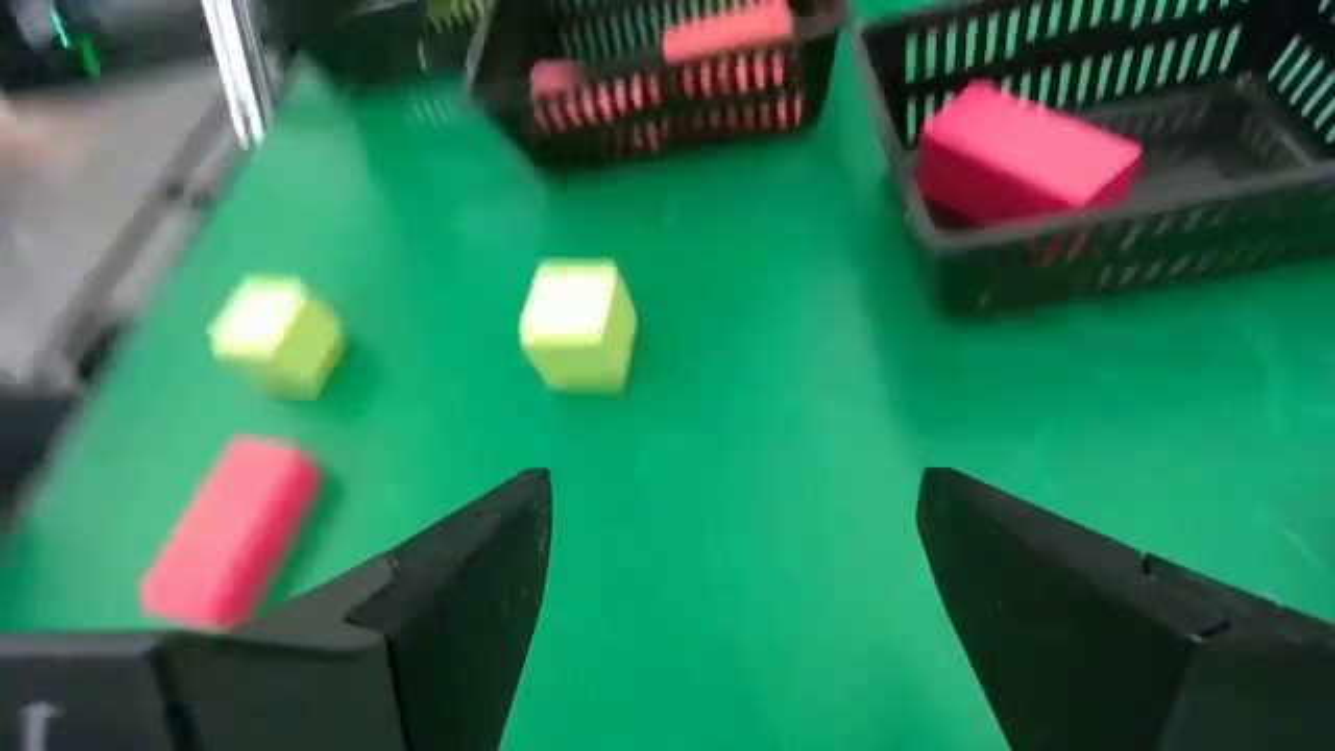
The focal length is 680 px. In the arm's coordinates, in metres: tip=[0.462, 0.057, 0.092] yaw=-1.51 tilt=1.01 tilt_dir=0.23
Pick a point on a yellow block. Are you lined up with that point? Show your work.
Yellow block: at (576, 322)
Going straight down, the gripper lands at: (794, 634)
Offset right in the image ≈ -0.056 m
Offset up in the image ≈ 0.091 m
Image right, in the arm's axes = (cos(yaw), sin(yaw)) = (cos(-1.51), sin(-1.51)) = (0.061, -0.998)
Image up, in the arm's axes = (-sin(yaw), cos(yaw)) = (0.998, 0.061)
Move = offset right * image right + offset up * image up = -0.056 * (0.061, -0.998) + 0.091 * (0.998, 0.061) = (0.087, 0.061) m
Goal = tip + move = (0.462, 0.057) + (0.087, 0.061) = (0.549, 0.118) m
Length of the move = sqrt(0.087^2 + 0.061^2) = 0.106 m
Lined up (within 0.02 m)? 0.106 >= 0.02, so no
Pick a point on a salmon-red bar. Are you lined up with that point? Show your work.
Salmon-red bar: at (220, 560)
Going straight down, the gripper lands at: (794, 634)
Offset right in the image ≈ -0.173 m
Offset up in the image ≈ 0.027 m
Image right, in the arm's axes = (cos(yaw), sin(yaw)) = (cos(-1.51), sin(-1.51)) = (0.061, -0.998)
Image up, in the arm's axes = (-sin(yaw), cos(yaw)) = (0.998, 0.061)
Move = offset right * image right + offset up * image up = -0.173 * (0.061, -0.998) + 0.027 * (0.998, 0.061) = (0.016, 0.174) m
Goal = tip + move = (0.462, 0.057) + (0.016, 0.174) = (0.478, 0.231) m
Length of the move = sqrt(0.016^2 + 0.174^2) = 0.175 m
Lined up (within 0.02 m)? 0.175 >= 0.02, so no
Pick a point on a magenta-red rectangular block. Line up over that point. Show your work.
Magenta-red rectangular block: at (1016, 163)
Going straight down, the gripper lands at: (794, 634)
Offset right in the image ≈ 0.084 m
Offset up in the image ≈ 0.125 m
Image right, in the arm's axes = (cos(yaw), sin(yaw)) = (cos(-1.51), sin(-1.51)) = (0.061, -0.998)
Image up, in the arm's axes = (-sin(yaw), cos(yaw)) = (0.998, 0.061)
Move = offset right * image right + offset up * image up = 0.084 * (0.061, -0.998) + 0.125 * (0.998, 0.061) = (0.130, -0.076) m
Goal = tip + move = (0.462, 0.057) + (0.130, -0.076) = (0.592, -0.019) m
Length of the move = sqrt(0.130^2 + (-0.076)^2) = 0.151 m
Lined up before moving (within 0.02 m)? 0.151 >= 0.02, so no
